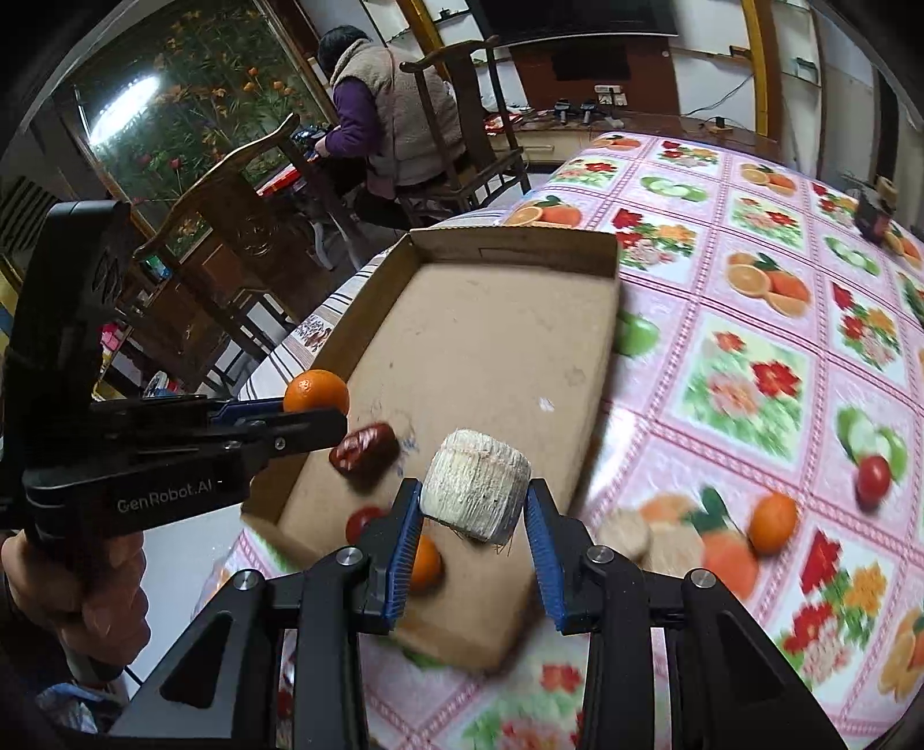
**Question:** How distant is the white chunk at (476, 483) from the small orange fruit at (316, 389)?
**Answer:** about 9.5 centimetres

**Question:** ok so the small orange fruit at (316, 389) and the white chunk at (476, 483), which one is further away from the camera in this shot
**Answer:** the small orange fruit

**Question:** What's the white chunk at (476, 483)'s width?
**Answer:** about 3.2 centimetres

